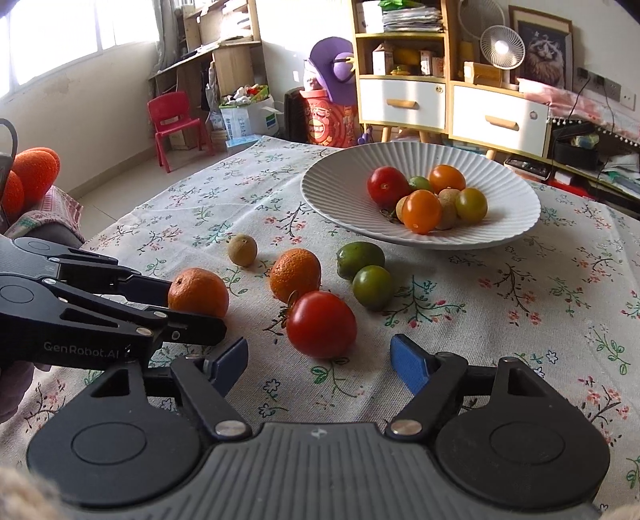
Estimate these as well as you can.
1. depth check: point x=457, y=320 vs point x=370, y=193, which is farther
point x=370, y=193
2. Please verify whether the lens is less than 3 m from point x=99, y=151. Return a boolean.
true
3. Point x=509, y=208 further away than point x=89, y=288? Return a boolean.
true
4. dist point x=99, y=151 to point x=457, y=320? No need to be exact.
2.49 m
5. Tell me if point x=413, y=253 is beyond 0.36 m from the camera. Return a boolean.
false
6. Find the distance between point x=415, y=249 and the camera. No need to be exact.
0.21 m
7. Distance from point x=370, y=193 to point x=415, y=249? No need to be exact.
0.07 m
